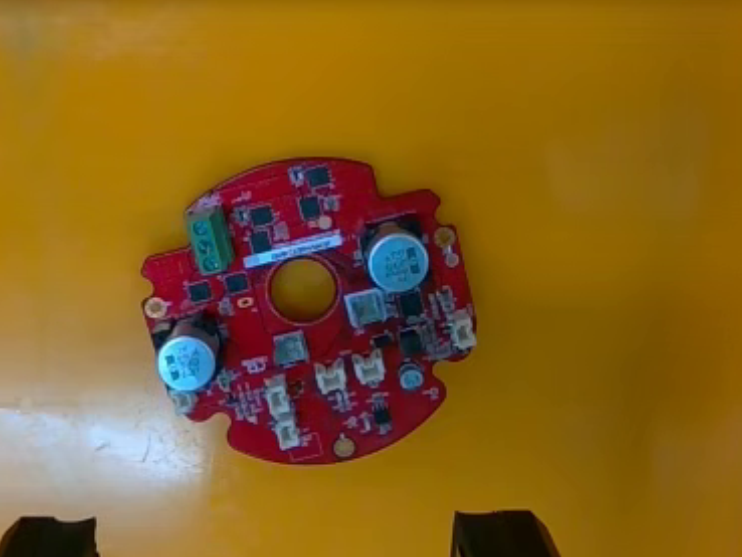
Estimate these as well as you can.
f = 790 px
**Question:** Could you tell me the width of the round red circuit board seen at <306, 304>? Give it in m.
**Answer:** 0.088

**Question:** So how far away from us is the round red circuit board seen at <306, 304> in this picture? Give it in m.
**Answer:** 0.229

